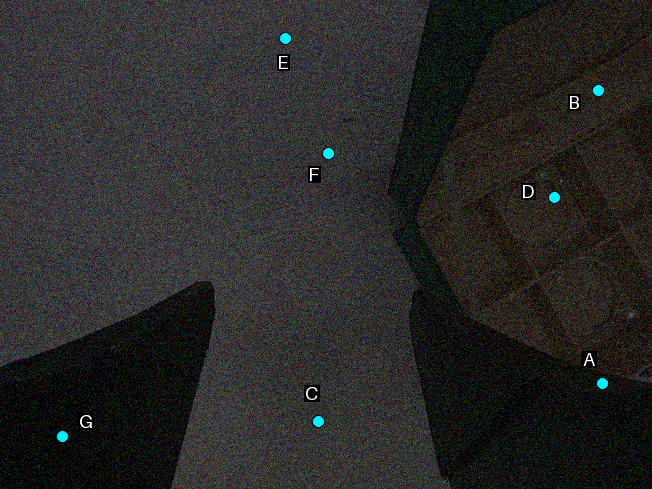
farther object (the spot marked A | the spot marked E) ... the spot marked E
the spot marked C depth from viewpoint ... 32.1cm
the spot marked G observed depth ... 6.5cm
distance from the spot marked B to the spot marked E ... 23.7cm
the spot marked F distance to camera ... 33.2cm
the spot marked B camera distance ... 25.5cm
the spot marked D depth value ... 33.7cm
